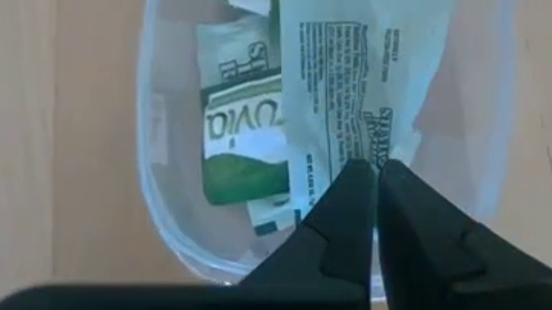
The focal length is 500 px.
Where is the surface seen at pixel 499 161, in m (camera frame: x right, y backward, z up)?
(0.080, -0.172, -0.002)

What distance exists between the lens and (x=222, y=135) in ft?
0.509

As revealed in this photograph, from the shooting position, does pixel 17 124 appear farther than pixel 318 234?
Yes

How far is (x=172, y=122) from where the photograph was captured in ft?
0.533

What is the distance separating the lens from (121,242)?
0.534 feet

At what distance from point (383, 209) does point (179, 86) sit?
97mm

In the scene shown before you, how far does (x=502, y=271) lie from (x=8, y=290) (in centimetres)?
14.9

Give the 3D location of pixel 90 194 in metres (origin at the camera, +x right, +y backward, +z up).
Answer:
(-0.058, -0.164, -0.012)

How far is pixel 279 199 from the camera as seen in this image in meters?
0.157

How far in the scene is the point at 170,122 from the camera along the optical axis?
162mm

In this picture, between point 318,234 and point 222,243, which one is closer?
point 318,234

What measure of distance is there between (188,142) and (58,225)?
47 millimetres

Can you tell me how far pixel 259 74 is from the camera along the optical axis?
0.156 m

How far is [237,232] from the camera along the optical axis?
157 mm

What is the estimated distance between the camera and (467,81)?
17.2 centimetres

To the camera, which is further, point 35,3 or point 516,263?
point 35,3

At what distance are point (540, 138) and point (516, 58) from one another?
0.031 metres
